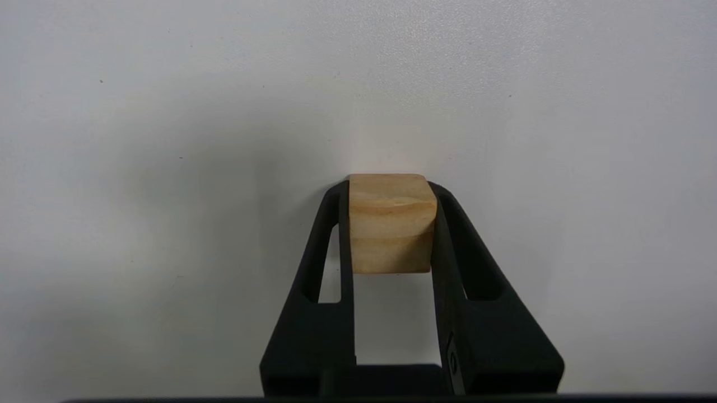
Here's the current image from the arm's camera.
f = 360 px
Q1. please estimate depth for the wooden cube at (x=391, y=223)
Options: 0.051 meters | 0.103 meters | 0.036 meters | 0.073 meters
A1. 0.103 meters

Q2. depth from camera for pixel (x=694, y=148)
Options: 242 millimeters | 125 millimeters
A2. 125 millimeters

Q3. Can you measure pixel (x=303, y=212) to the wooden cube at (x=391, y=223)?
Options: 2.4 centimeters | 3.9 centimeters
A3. 3.9 centimeters

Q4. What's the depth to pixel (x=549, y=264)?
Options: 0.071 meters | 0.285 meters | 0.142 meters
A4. 0.142 meters

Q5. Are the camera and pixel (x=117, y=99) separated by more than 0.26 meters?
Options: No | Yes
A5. No

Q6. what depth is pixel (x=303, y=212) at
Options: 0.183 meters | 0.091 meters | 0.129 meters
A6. 0.129 meters

